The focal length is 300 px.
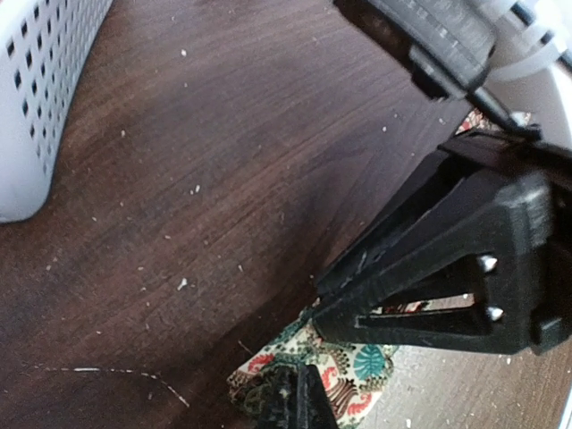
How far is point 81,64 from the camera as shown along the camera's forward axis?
14.2 cm

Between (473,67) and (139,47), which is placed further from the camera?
(139,47)

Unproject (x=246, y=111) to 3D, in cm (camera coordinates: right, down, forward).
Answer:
(-2.9, -6.7, 17.1)

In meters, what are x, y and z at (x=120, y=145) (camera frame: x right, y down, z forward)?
(-0.096, -0.043, 0.142)

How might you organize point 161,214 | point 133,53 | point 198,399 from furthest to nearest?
point 133,53 > point 161,214 > point 198,399

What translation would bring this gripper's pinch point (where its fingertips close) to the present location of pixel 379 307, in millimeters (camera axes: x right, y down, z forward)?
(32, -20, 16)

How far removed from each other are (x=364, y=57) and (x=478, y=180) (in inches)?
7.72

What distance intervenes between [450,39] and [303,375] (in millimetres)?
104

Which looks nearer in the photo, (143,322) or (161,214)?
(143,322)

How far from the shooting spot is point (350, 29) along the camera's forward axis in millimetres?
242

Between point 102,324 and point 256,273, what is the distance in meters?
0.076

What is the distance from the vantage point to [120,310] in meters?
0.113

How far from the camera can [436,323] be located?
0.095 m

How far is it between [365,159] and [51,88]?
0.176 metres

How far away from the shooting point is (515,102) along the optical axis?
0.073 meters

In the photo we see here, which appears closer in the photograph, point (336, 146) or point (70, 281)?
point (70, 281)

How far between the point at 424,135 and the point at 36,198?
0.804 ft

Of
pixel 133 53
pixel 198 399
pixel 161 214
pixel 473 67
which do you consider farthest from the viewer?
pixel 133 53

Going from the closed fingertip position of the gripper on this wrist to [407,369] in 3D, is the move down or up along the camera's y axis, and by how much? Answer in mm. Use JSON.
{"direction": "down", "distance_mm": 23}

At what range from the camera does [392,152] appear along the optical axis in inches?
7.40

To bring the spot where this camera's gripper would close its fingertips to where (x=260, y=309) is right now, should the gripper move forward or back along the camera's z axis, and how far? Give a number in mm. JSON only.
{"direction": "forward", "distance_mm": 37}

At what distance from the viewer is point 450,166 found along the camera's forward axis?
0.104 metres

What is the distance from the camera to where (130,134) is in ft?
0.479

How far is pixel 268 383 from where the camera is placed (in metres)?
0.096

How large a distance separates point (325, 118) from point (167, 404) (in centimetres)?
18.0

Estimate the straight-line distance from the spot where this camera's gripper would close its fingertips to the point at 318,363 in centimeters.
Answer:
1.1

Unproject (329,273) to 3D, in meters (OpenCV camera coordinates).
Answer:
(0.014, 0.020, 0.120)
